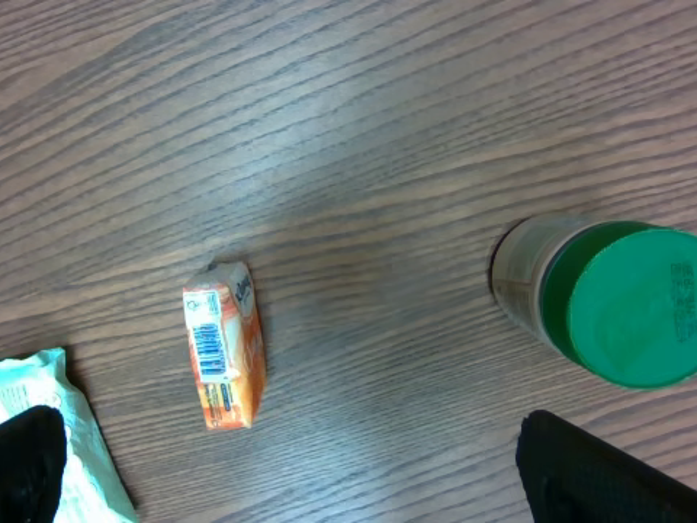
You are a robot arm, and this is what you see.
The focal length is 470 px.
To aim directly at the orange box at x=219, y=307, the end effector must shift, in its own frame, down.
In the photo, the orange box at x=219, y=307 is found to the left of the gripper.
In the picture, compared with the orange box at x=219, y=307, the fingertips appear lower.
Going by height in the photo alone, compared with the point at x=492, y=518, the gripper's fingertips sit higher.
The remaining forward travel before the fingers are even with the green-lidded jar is 9.0 centimetres.
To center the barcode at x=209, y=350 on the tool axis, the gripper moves 4.1 centimetres left and 6.1 centimetres down.
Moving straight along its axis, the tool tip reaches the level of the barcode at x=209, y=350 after 11.3 centimetres.
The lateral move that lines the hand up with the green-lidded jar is 12.6 centimetres right.
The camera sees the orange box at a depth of 22.0 centimetres.
